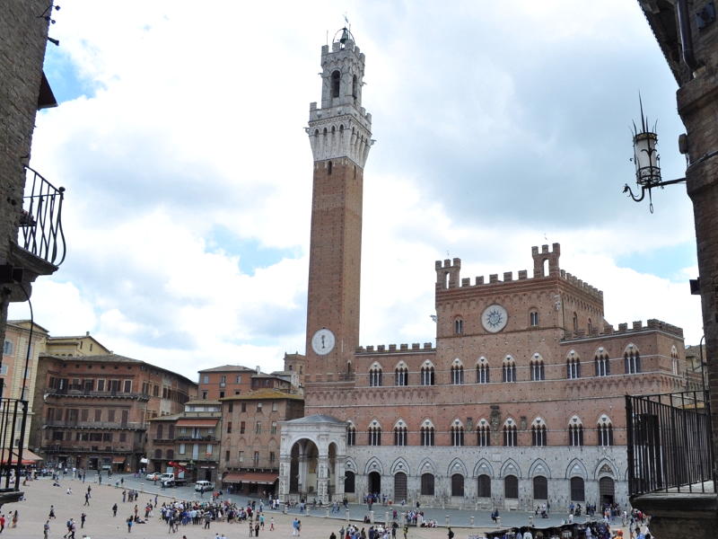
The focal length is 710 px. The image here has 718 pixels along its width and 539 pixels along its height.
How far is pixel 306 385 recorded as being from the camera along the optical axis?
187 feet

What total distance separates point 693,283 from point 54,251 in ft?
25.9

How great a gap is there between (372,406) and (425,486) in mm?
7157

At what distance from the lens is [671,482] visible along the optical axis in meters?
9.67

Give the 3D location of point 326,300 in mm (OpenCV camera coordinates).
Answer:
(-2699, 2551, 58219)

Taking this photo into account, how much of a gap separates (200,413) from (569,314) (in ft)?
113

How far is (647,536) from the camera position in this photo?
76.9 feet

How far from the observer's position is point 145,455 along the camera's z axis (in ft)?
221

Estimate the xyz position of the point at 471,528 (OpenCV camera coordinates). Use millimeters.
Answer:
(6246, 14358, 39188)

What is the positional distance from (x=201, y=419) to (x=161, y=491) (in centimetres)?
1060

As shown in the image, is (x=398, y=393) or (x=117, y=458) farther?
(x=117, y=458)

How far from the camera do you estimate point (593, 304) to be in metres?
53.9

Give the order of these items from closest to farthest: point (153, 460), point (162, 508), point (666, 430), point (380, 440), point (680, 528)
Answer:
point (680, 528) → point (666, 430) → point (162, 508) → point (380, 440) → point (153, 460)

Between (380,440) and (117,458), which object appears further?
(117,458)

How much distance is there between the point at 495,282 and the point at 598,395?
11.1 meters

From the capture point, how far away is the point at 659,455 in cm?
915

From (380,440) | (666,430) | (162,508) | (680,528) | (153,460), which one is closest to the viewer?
(680,528)

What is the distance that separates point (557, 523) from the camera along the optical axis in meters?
39.2

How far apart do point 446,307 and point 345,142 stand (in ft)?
59.6

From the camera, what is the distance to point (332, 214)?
197 feet

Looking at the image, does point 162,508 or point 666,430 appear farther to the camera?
point 162,508

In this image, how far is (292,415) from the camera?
60250mm

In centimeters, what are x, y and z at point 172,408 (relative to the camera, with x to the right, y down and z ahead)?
(-2014, 1500, 7644)
